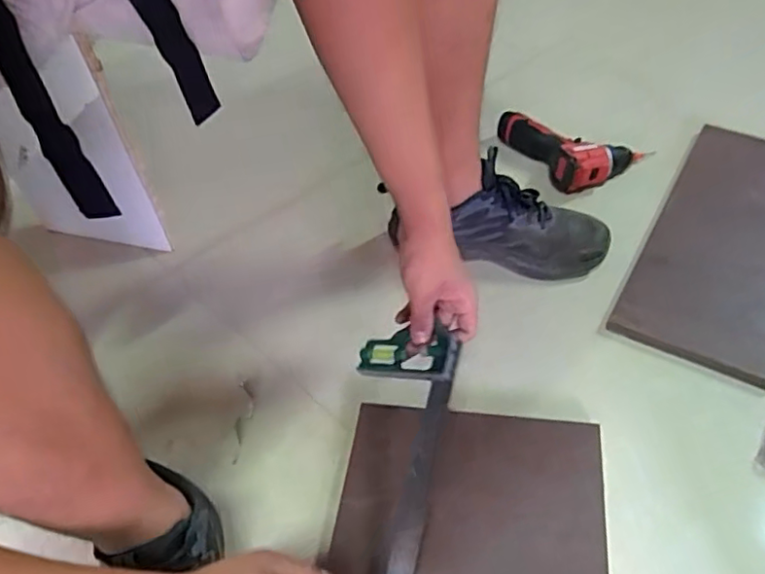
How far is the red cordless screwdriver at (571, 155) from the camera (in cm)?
94.2
